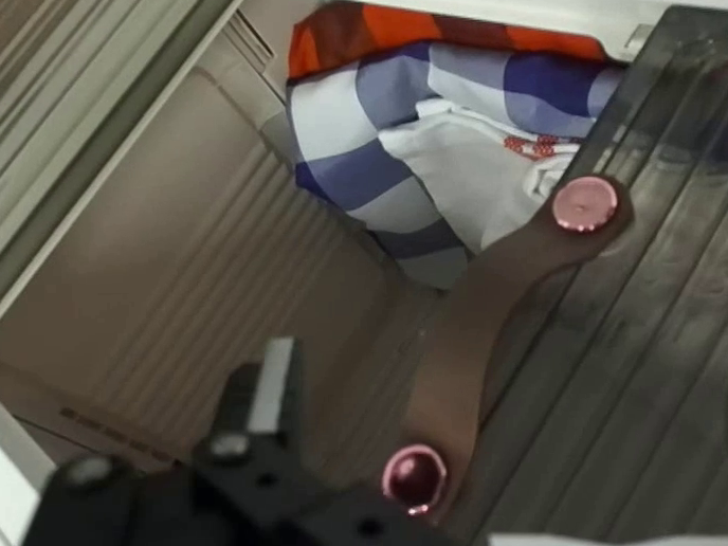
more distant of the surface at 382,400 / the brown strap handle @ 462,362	the surface at 382,400
